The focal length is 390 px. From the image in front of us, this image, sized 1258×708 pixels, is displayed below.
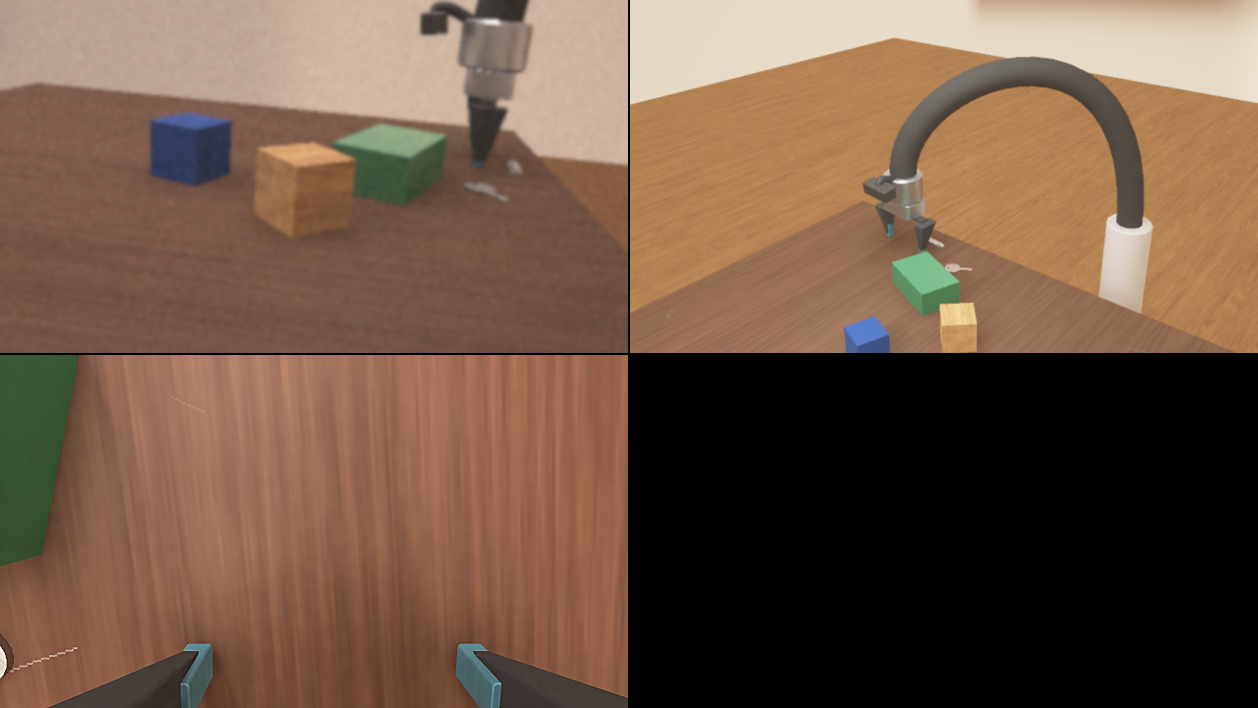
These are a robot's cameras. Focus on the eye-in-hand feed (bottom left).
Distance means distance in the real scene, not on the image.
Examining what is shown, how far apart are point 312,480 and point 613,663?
12.9cm

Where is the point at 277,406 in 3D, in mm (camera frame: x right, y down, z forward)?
(-12, -42, 128)

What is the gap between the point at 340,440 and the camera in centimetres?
13.0

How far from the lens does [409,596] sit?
5.42 inches

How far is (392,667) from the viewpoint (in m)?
0.141

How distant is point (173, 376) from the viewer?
0.415ft

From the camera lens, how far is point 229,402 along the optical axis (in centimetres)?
12.8

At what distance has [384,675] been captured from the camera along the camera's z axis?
0.142 meters

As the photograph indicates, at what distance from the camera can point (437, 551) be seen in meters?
0.136

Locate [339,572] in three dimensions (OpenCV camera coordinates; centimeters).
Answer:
(0.9, 1.4, 13.6)

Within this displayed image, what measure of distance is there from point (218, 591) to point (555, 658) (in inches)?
4.89

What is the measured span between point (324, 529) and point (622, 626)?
0.113 metres

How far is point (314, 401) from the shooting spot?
12.8cm

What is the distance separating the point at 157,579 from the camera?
0.445ft

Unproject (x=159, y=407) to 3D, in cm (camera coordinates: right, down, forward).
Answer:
(-5.1, -4.1, 12.8)

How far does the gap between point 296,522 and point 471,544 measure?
2.43 inches
